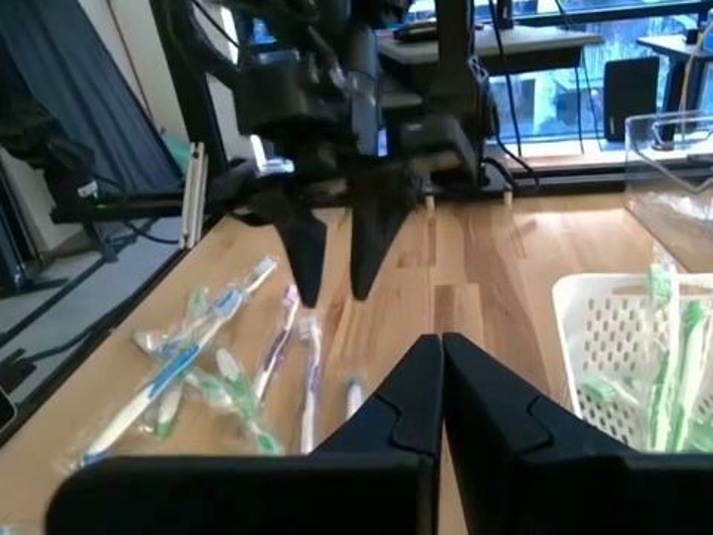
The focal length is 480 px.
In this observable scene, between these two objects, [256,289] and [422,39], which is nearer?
[256,289]

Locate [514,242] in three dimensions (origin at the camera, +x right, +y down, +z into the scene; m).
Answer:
(0.183, -0.028, 0.542)

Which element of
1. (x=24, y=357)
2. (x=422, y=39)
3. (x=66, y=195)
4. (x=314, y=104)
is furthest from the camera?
(x=422, y=39)

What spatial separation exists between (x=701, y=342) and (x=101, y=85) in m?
3.271

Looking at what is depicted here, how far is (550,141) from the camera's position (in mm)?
3373

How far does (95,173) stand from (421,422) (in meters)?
0.857

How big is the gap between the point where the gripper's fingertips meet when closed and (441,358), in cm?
2.0

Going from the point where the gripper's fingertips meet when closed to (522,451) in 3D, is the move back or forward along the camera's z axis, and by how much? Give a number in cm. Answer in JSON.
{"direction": "back", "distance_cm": 5.1}

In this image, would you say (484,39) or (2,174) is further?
(2,174)

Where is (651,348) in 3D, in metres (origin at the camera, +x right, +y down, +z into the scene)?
(0.203, 0.056, 0.313)

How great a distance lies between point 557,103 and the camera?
128.57 inches

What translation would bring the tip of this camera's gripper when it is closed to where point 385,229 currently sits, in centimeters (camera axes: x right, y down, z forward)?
(-0.1, -4.3, 20.5)

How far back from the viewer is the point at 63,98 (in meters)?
2.589

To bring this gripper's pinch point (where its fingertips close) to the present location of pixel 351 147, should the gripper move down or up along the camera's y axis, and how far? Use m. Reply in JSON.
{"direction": "up", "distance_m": 0.094}

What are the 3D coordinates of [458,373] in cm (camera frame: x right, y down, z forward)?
(1.8, 1.8, 8.2)

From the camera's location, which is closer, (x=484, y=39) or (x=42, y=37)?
(x=484, y=39)

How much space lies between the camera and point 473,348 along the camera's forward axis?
0.306 ft

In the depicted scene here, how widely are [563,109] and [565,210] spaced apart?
3.104 meters

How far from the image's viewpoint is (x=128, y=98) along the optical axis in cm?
308.9

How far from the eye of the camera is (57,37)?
102.05 inches

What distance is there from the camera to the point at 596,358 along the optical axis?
0.333 meters

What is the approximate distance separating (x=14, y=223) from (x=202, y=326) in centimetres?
262.0

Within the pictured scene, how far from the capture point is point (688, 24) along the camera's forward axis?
297.5 centimetres

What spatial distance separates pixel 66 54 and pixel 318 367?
2929mm

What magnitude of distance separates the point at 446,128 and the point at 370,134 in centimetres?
6.0

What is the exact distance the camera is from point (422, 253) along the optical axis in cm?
54.9

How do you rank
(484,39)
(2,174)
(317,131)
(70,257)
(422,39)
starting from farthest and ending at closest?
(70,257) > (2,174) > (422,39) > (484,39) > (317,131)
